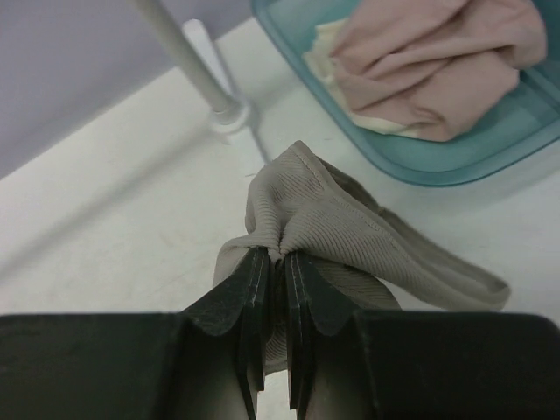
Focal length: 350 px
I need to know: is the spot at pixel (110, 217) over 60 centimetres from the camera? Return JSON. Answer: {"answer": false}
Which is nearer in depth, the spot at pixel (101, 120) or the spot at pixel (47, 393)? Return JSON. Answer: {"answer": "spot at pixel (47, 393)"}
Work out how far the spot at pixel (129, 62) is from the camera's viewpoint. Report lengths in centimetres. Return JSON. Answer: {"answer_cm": 50.7}
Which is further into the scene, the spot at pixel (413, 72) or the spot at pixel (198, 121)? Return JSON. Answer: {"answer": "spot at pixel (198, 121)"}
